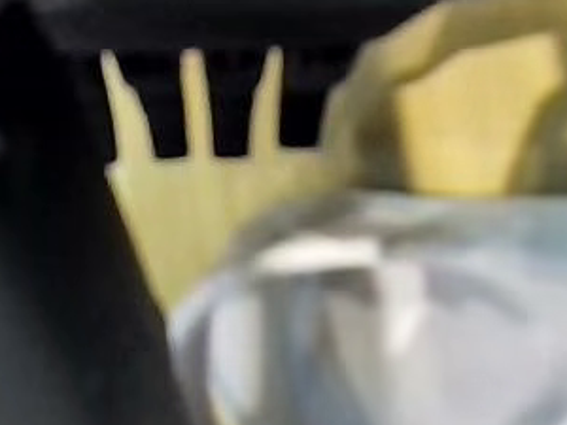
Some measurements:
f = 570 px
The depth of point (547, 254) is 0.126 m.
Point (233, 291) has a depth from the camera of 0.182 m.
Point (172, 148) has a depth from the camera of 0.127 m.
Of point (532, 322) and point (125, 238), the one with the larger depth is point (532, 322).
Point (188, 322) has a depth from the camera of 0.178 m.
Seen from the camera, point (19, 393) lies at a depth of 0.065 m.
